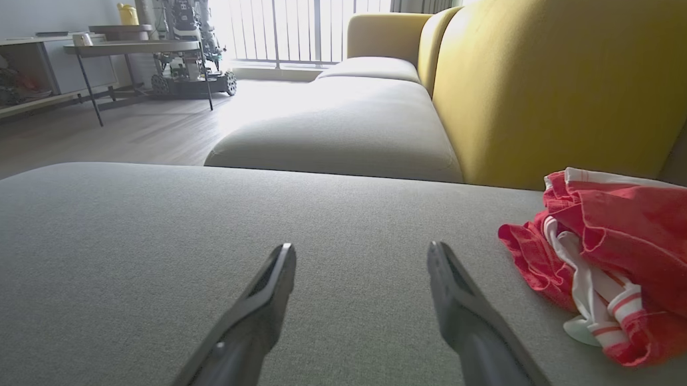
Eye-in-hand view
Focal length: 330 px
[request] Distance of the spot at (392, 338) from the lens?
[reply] 236 millimeters.
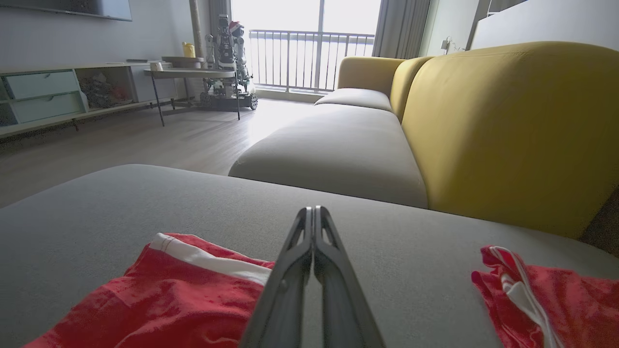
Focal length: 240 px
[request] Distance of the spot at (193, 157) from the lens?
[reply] 1502 millimeters.
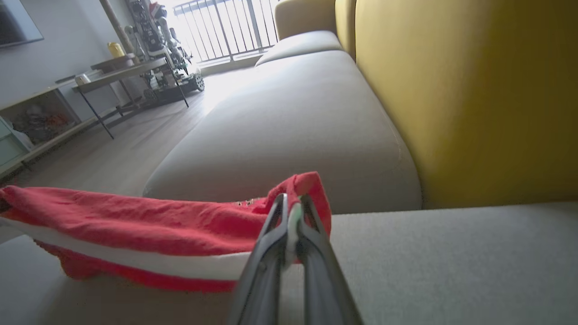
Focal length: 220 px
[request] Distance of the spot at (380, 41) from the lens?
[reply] 583 millimeters.
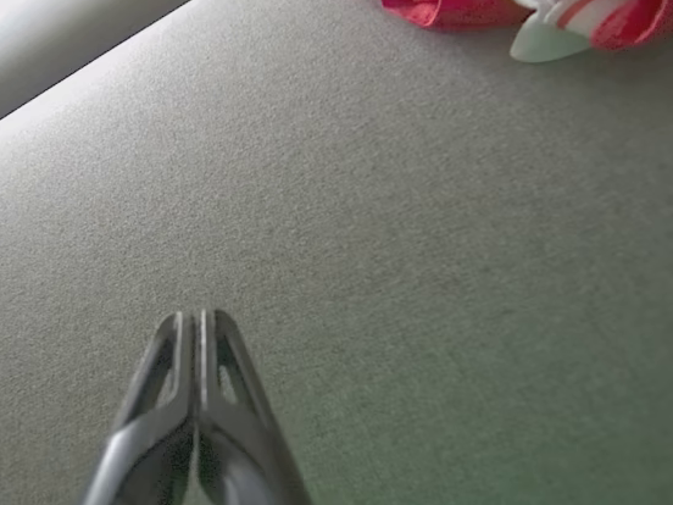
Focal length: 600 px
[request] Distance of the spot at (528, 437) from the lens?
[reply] 166 millimeters.
